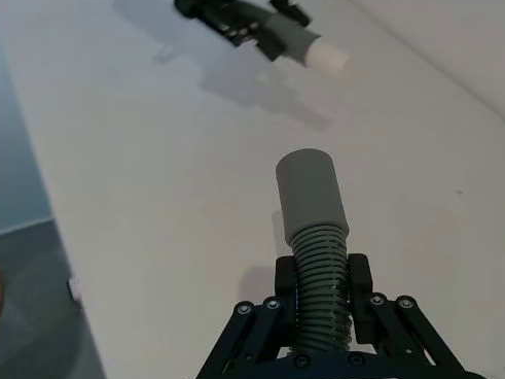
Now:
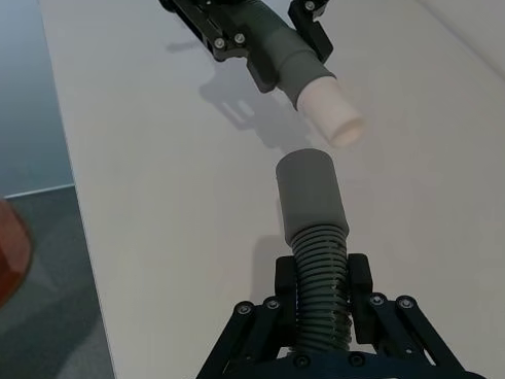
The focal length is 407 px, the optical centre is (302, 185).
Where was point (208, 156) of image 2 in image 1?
[175, 160]
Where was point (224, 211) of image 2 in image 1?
[194, 208]
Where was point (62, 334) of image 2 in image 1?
[42, 373]
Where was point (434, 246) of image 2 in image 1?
[390, 221]
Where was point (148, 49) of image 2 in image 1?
[109, 70]
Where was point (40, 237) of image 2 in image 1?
[11, 277]
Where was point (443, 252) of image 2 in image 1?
[399, 226]
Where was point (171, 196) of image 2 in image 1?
[143, 199]
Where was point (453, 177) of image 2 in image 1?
[402, 160]
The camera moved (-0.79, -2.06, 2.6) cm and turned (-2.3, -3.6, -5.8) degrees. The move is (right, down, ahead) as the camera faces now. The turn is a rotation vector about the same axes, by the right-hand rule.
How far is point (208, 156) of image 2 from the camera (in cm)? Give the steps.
In image 1: (175, 160)
Lens distortion: small
With the camera's turn undone = (175, 160) rotated by (2.3, 3.6, 5.8) degrees = (206, 133)
Parallax in y = 133 − 156 = -23 px
Pixels from centre = 133 − 185 = -52 px
Depth = (focal length × move down − pixels from centre × move ahead) / parallax = (407 × (-2.06) − (-52) × 2.6) / (-23) = (-838.42 − (-135.2)) / (-23) = -703.22 / (-23) = 30.6 cm
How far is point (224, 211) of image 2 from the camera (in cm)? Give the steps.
In image 1: (194, 208)
Lens distortion: small
With the camera's turn undone = (194, 208) rotated by (2.3, 3.6, 5.8) degrees = (220, 182)
Parallax in y = 182 − 211 = -29 px
Pixels from centre = 182 − 185 = -3 px
Depth = (focal length × move down − pixels from centre × move ahead) / parallax = (407 × (-2.06) − (-3) × 2.6) / (-29) = (-838.42 − (-7.8)) / (-29) = -830.62 / (-29) = 28.6 cm
